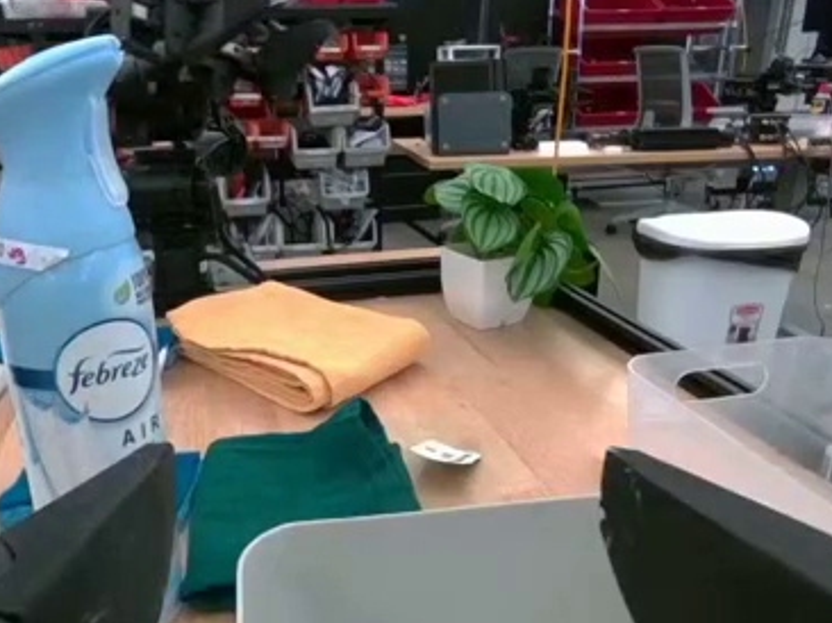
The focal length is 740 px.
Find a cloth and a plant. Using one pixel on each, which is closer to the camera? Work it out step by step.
Cloth: at (328, 471), depth ≈ 41.7 cm
Plant: at (521, 223), depth ≈ 62.1 cm
Compare the depths: 41.7 < 62.1
Closer to the camera: cloth
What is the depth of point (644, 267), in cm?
219.5
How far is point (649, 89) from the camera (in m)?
4.571
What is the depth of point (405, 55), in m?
4.990
